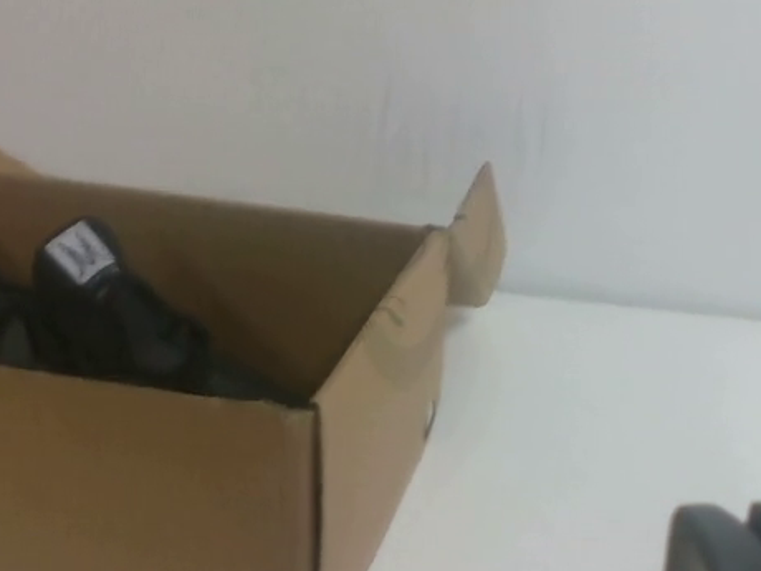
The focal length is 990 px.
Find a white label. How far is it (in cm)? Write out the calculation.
Pixel: (80, 252)
Edges: (63, 232), (96, 274)
Size in pixels = sqrt((96 - 63)^2 + (274 - 232)^2) = 53 px
True size ≈ 2.7 cm
Depth = focal length * true size / size in pixels = 990 * 2.7 / 53 = 50.4 cm
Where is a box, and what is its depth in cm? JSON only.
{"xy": [201, 527], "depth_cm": 36.4}
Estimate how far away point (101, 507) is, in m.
0.37
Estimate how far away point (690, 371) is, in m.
0.67
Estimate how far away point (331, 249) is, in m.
0.53
